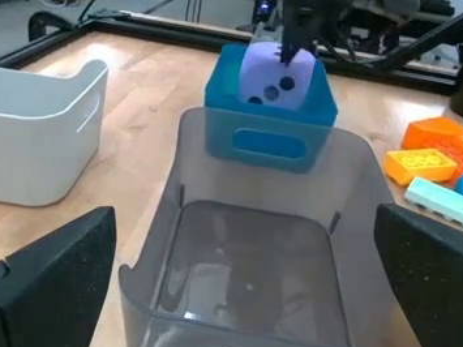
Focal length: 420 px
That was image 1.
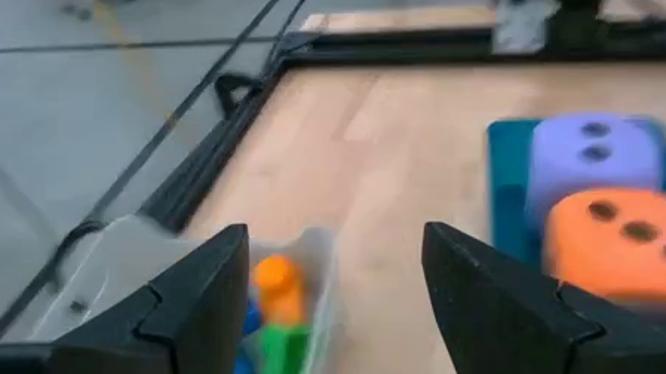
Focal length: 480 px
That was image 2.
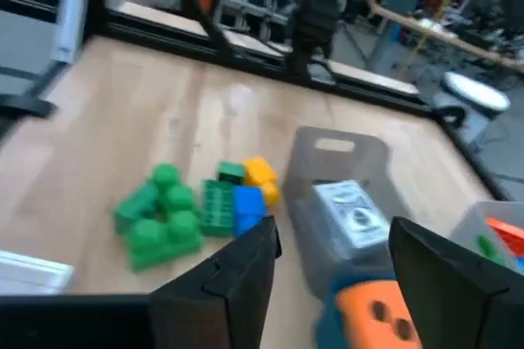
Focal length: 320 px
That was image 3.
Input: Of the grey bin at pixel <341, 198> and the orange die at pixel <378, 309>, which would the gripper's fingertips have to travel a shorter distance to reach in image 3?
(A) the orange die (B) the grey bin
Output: A
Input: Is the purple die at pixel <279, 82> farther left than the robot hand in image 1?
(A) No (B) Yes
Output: A
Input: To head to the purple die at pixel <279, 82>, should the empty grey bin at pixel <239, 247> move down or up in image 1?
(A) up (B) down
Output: A
